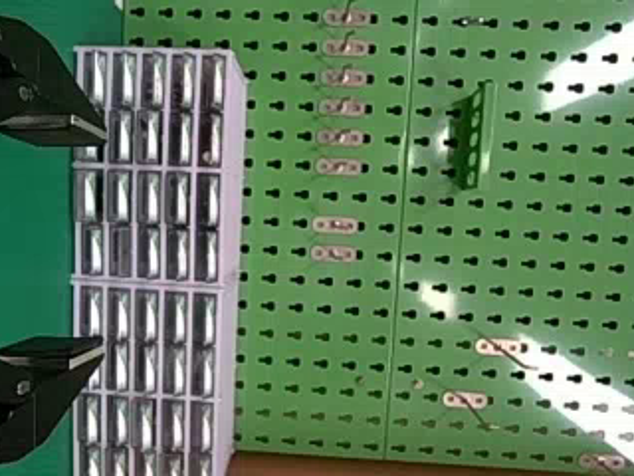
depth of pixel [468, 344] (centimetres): 74
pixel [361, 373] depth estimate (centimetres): 75
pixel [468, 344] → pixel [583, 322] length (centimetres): 20
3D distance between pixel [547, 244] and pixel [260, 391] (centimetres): 55
